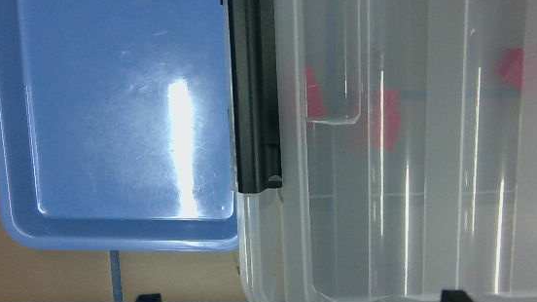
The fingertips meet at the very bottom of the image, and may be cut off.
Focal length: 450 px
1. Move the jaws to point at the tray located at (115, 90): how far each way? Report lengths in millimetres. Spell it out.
left: one hundred sixty-five millimetres and up: seventy-three millimetres
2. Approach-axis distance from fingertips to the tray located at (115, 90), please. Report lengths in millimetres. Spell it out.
three hundred seven millimetres
